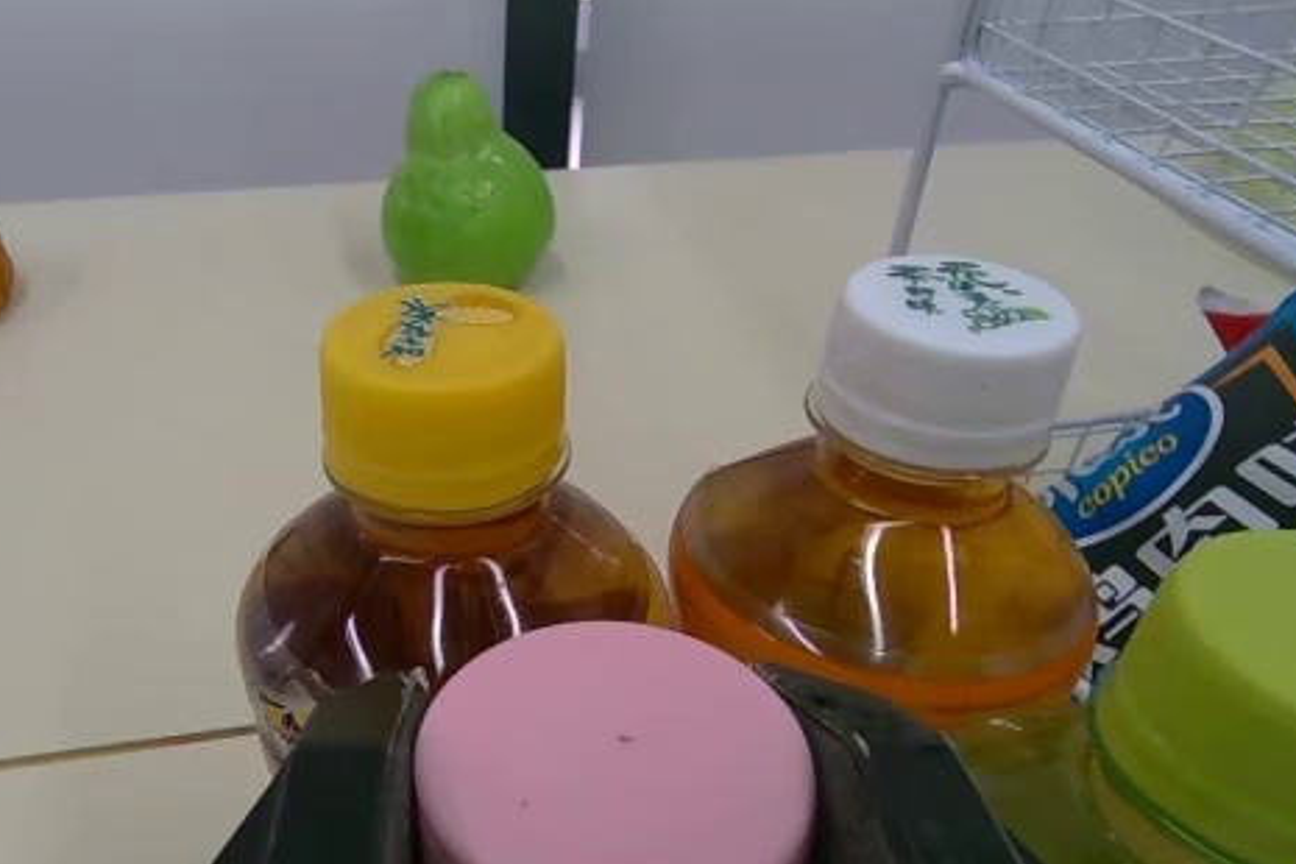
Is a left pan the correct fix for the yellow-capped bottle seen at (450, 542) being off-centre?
yes
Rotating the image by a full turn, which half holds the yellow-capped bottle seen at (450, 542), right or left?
left
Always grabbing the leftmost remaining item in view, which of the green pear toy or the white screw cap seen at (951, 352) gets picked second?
the white screw cap
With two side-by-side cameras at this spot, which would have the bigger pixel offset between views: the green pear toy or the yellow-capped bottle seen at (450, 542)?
the yellow-capped bottle
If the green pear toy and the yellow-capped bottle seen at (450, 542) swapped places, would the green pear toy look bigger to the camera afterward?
yes
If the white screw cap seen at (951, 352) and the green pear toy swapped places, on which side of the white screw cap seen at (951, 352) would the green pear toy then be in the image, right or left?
right
